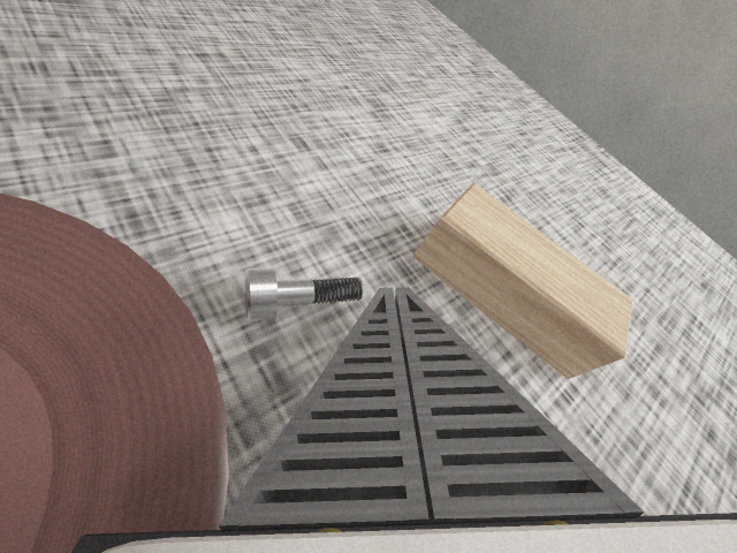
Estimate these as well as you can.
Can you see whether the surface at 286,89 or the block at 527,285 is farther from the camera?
the surface at 286,89
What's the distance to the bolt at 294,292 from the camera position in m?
about 0.122 m
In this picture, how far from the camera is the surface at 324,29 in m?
about 0.281 m
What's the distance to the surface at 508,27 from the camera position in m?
about 0.501 m
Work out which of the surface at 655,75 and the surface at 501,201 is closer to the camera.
the surface at 501,201
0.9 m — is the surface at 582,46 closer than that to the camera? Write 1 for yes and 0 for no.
1
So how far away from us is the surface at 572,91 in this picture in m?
about 0.466 m
